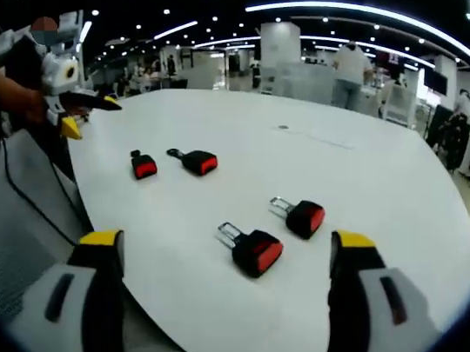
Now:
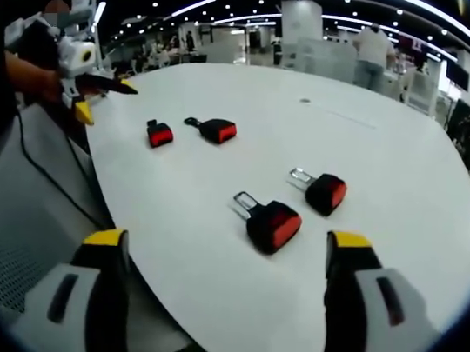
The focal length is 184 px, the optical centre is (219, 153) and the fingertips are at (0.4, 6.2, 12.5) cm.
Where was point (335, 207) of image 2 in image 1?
[314, 231]
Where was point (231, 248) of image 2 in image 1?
[219, 275]
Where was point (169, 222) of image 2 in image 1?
[158, 253]
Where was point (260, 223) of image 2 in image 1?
[245, 251]
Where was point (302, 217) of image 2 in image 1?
[283, 243]
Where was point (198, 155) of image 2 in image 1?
[182, 187]
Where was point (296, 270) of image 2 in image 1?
[280, 291]
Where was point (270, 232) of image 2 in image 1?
[254, 258]
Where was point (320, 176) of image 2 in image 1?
[299, 203]
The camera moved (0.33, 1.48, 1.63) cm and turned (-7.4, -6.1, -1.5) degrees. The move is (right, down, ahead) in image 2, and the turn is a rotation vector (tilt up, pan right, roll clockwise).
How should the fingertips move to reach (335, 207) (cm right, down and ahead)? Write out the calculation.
Match in image 1: (314, 231)
Lens distortion: too large to triangulate
Depth ≈ 19.3 cm
Right of the camera ≈ 14.8 cm
Down from the camera ≈ 6.9 cm
From the fingertips = (right, down, depth) − fingertips = (14.8, 6.9, 19.3) − (0.4, 6.2, 12.5) = (14.4, 0.7, 6.8) cm
Between the fingers? no
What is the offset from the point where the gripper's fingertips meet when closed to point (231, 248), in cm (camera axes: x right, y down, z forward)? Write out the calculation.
Match in image 1: (219, 275)
Lens distortion: too large to triangulate
Depth ≈ 17.9 cm
Right of the camera ≈ 1.4 cm
Down from the camera ≈ 10.3 cm
From the fingertips = (right, down, depth) − fingertips = (1.4, 10.3, 17.9) − (0.4, 6.2, 12.5) = (1.0, 4.1, 5.4) cm
Between the fingers? no
